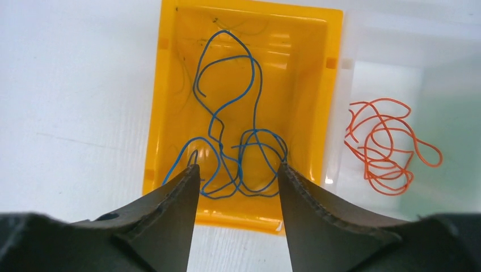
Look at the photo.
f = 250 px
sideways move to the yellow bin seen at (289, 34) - right: 1.5 inches
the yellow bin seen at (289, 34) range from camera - 7.3 inches
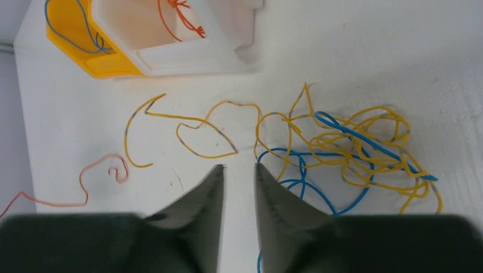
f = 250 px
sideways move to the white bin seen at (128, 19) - left: 3.8 inches
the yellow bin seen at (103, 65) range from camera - 10.9 inches
